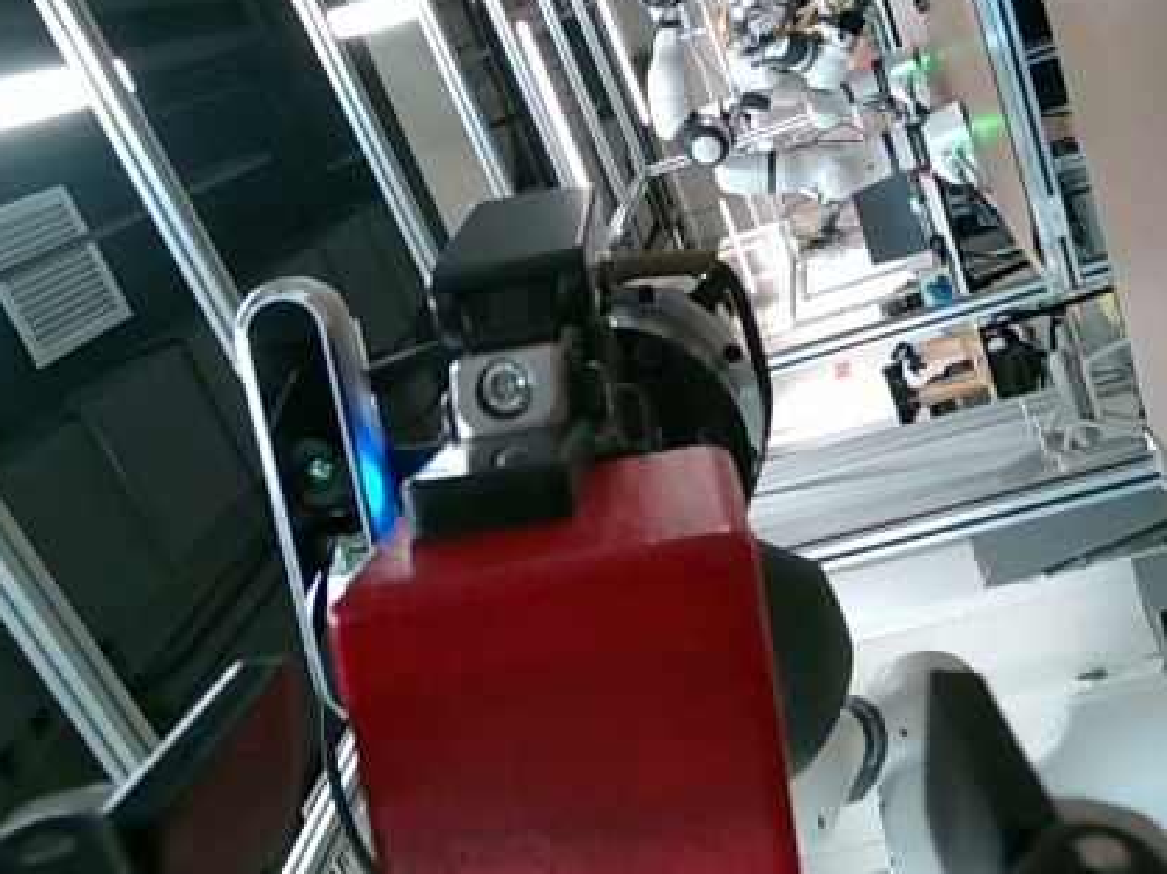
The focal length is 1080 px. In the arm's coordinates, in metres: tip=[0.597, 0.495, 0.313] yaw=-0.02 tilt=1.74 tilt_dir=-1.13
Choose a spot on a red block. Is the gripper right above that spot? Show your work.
Red block: pixel (556, 685)
Where the gripper would land: (657, 681)
Gap right in the picture ≈ -0.007 m
Gap up in the picture ≈ 0.002 m
Picture right, in the arm's axes = (cos(yaw), sin(yaw)) = (cos(-0.02), sin(-0.02)) = (1.000, -0.020)
Picture up, in the arm's axes = (-sin(yaw), cos(yaw)) = (0.020, 1.000)
Move = gap right * picture right + gap up * picture up = -0.007 * (1.000, -0.020) + 0.002 * (0.020, 1.000) = (-0.007, 0.002) m
Target = tip + move = (0.597, 0.495) + (-0.007, 0.002) = (0.590, 0.497) m
Length of the move = sqrt((-0.007)^2 + 0.002^2) = 0.007 m
Lined up (within 0.02 m)? 0.007 < 0.02, so yes
